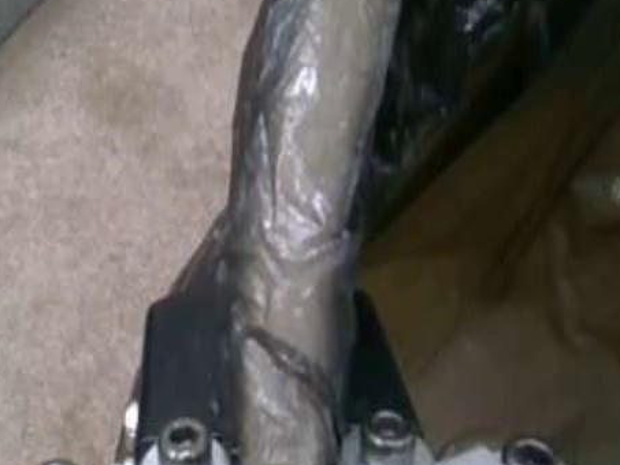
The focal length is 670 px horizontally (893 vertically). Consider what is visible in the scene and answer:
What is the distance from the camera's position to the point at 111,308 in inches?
19.52

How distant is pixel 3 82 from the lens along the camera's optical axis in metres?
0.60

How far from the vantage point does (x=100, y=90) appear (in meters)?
0.62

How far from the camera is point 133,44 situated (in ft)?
2.19

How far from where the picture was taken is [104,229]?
21.08 inches

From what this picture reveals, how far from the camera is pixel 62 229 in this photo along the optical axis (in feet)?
1.73

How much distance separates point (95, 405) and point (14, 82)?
0.28m

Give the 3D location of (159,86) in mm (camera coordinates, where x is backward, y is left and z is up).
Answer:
(-639, 146, 107)

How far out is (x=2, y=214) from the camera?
1.715 feet

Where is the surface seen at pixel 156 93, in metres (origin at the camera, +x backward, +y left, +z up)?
(-0.634, 0.148, 0.101)

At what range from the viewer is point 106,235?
1.746ft

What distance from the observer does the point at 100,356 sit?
47.2 cm

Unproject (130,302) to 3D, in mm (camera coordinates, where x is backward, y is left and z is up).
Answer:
(-502, 138, -41)
